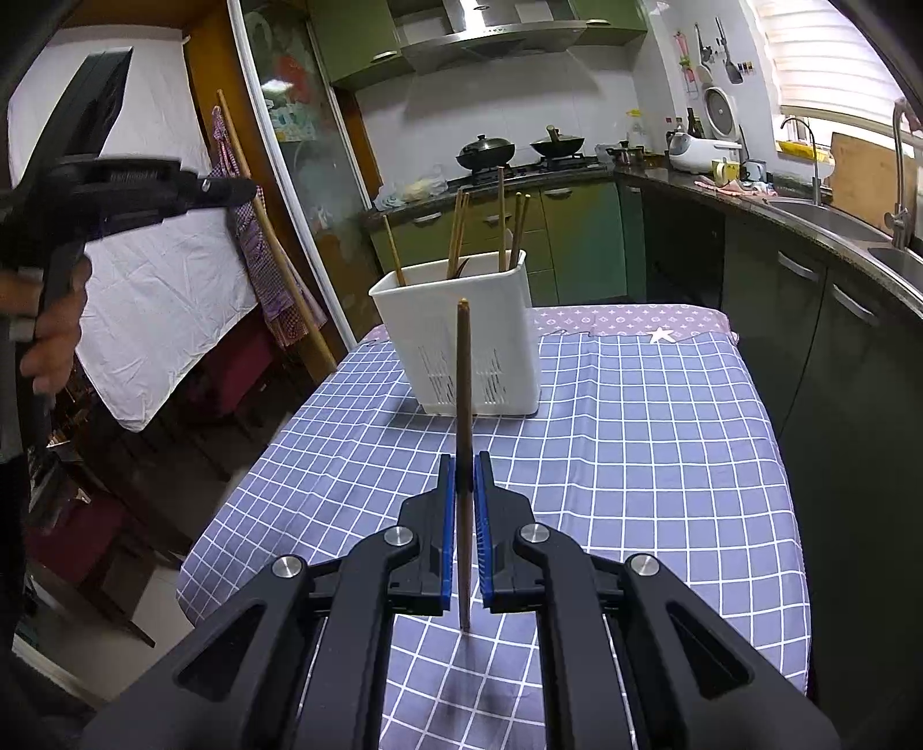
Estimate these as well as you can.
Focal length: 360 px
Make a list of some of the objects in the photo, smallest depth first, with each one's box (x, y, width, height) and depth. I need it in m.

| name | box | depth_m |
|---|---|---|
| plaid cloth | [178, 331, 632, 419] | 0.278 |
| yellow mug | [712, 159, 28, 28] | 0.698 |
| plaid cloth | [211, 106, 116, 242] | 1.295 |
| black wok | [531, 125, 53, 34] | 1.472 |
| gas stove | [448, 153, 151, 37] | 1.652 |

